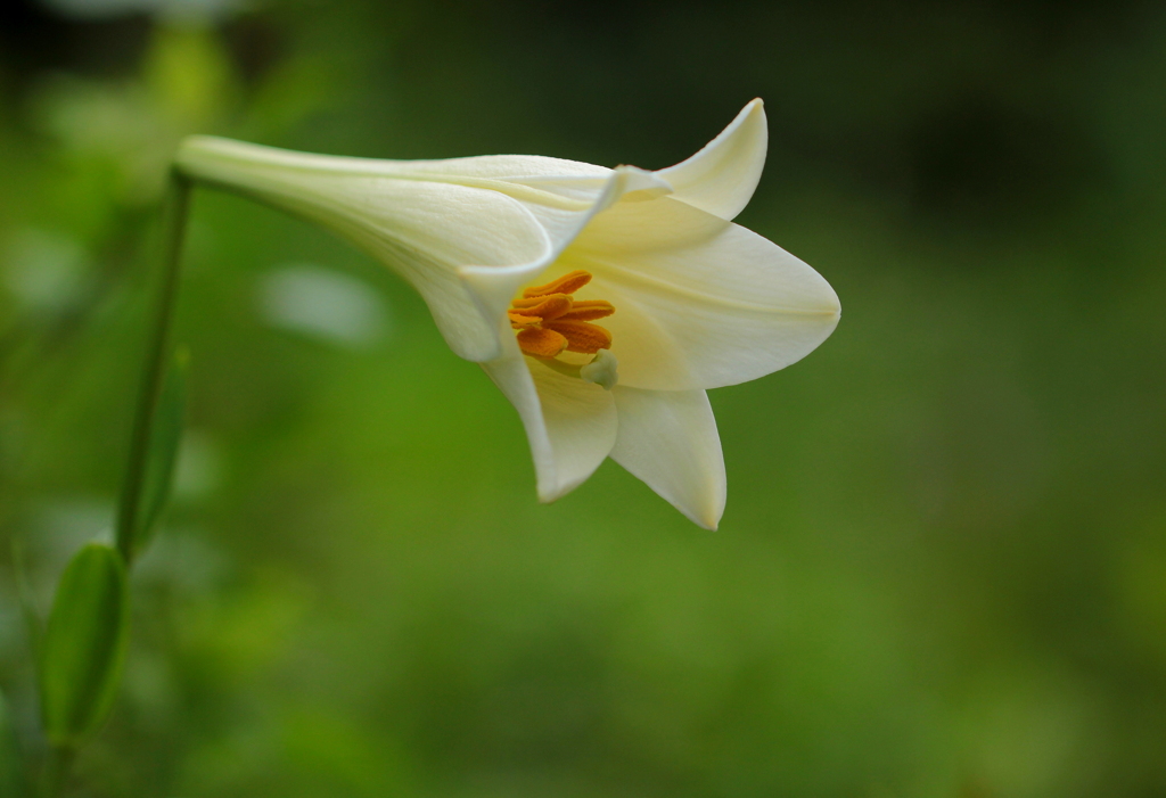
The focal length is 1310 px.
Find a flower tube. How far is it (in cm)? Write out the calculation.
Position in the image: (577, 287)
Edge pixels: (190, 138), (782, 365)
Apparent span = sqrt((782 - 190)^2 + (365 - 138)^2) = 634 px
Actual span ≈ 13.6 cm
Depth = focal length * actual span / apparent span = 1310 * 13.6 / 634 = 28.1 cm
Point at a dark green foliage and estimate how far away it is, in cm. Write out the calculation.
Position in the image: (84, 646)
Edge pixels: (65, 746), (100, 545)
Apparent span = sqrt((100 - 65)^2 + (746 - 545)^2) = 204 px
Actual span ≈ 4.5 cm
Depth = focal length * actual span / apparent span = 1310 * 4.5 / 204 = 28.9 cm
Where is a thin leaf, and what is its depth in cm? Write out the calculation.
Position in the image: (157, 460)
Edge pixels: (132, 558), (186, 351)
Apparent span = sqrt((186 - 132)^2 + (558 - 351)^2) = 214 px
Actual span ≈ 5.1 cm
Depth = focal length * actual span / apparent span = 1310 * 5.1 / 214 = 31.2 cm
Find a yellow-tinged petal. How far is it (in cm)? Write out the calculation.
Position in the image: (697, 297)
Edge pixels: (565, 253), (826, 337)
Apparent span = sqrt((826 - 565)^2 + (337 - 253)^2) = 274 px
Actual span ≈ 6.0 cm
Depth = focal length * actual span / apparent span = 1310 * 6.0 / 274 = 28.7 cm
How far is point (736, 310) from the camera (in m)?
0.285
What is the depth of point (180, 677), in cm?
39.6
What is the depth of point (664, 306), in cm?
29.1
